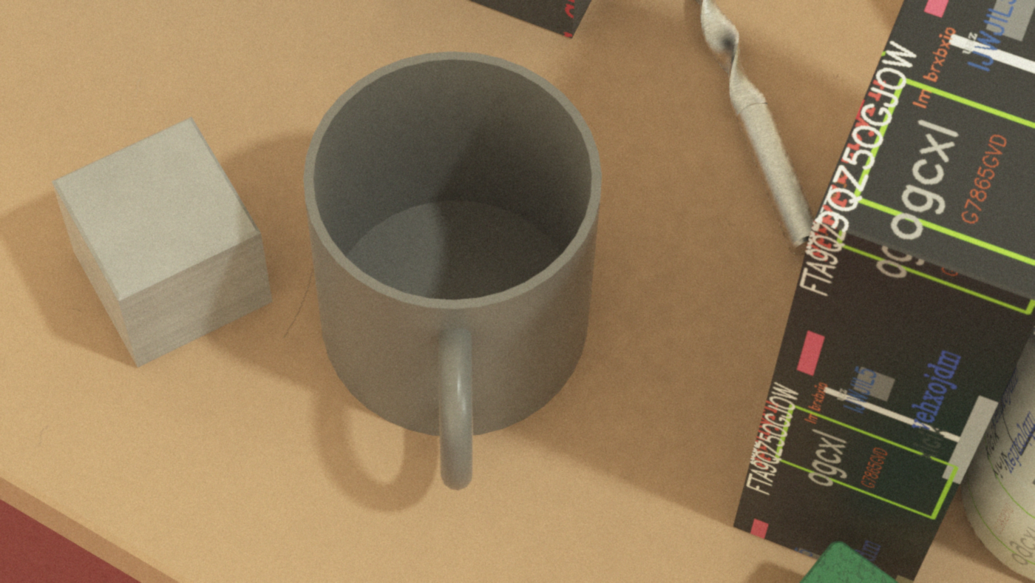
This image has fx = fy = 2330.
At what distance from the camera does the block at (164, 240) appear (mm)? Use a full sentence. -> From the viewpoint of this photo, the block at (164, 240) is 741 millimeters away.
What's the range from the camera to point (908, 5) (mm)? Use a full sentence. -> In this image, the depth of point (908, 5) is roughly 603 millimeters.
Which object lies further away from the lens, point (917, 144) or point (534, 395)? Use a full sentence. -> Checking point (917, 144) against point (534, 395), the farther from the camera turns out to be point (534, 395).
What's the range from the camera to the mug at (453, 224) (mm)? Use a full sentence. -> Relative to the camera, the mug at (453, 224) sits at a depth of 799 millimeters.
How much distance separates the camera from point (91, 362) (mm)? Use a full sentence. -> From where the picture was taken, point (91, 362) is about 776 millimeters away.
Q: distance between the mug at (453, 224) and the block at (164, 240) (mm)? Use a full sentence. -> Measured point to point, the mug at (453, 224) and the block at (164, 240) are 107 millimeters apart.
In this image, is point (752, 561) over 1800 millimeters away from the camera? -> No.
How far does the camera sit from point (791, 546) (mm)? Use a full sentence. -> The distance between the lens and point (791, 546) is 747 millimeters.
